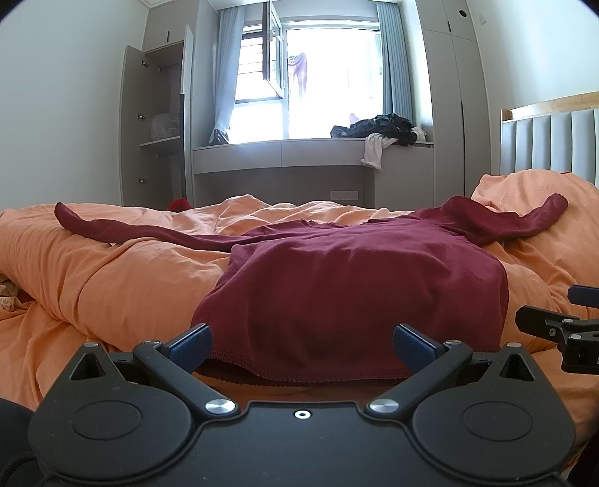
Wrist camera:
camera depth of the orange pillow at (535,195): 60 centimetres
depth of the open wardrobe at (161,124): 198 centimetres
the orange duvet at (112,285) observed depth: 30 centimetres
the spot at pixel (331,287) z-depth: 28 centimetres
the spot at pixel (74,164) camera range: 126 centimetres
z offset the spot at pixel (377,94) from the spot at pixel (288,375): 218 centimetres
